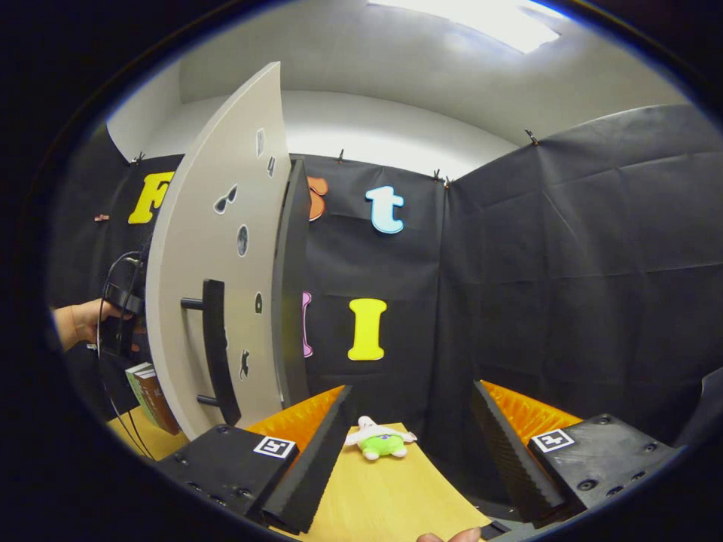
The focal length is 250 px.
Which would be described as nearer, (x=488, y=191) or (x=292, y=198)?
(x=292, y=198)

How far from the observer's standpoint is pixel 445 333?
3.566 feet

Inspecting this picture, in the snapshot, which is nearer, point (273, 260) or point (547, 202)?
point (273, 260)

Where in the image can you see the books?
(149,396)

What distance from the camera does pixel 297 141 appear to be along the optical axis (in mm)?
1079

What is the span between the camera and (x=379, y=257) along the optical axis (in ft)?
3.731

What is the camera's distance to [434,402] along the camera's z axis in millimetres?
1060

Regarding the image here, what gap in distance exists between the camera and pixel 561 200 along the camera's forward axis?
56.7 cm

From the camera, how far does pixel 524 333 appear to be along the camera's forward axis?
2.173 ft

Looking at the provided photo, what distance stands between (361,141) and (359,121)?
20.1 centimetres

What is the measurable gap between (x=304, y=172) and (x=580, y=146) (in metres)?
0.915

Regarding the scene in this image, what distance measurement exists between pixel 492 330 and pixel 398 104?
1.737 metres

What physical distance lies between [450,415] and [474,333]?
517 millimetres

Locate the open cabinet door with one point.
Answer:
[214, 248]

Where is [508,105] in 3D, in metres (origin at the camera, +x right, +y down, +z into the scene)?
(1.065, -1.545, 1.212)

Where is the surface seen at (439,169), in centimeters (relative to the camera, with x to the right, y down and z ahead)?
(45.8, -72.6, 133.0)

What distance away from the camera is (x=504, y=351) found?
2.400ft

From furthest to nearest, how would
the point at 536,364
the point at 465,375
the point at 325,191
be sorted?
1. the point at 325,191
2. the point at 465,375
3. the point at 536,364
